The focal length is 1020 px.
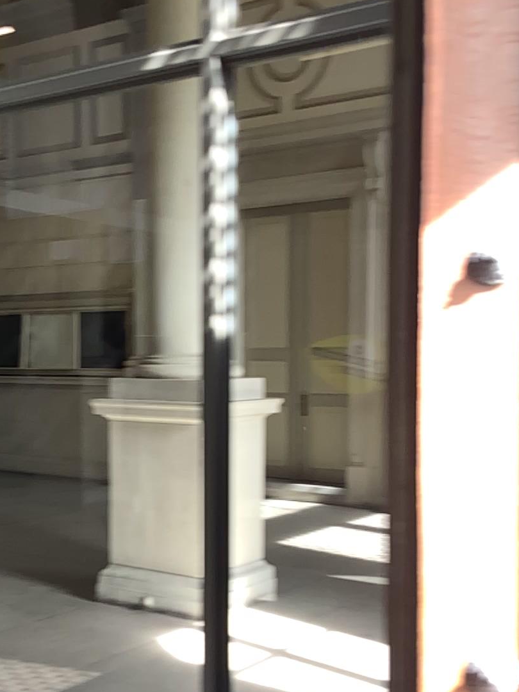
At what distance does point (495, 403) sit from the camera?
1293 millimetres

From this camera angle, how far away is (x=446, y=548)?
4.29 feet

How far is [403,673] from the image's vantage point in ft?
4.36

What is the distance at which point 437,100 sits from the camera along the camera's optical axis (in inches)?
51.5

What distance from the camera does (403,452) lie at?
1332 millimetres

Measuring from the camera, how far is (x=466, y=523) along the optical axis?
1.30m

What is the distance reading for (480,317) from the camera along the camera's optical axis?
130cm

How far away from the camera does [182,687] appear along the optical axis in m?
4.73

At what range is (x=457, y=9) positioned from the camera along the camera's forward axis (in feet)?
4.29

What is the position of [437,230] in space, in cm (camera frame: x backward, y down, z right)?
(-131, -14, 22)
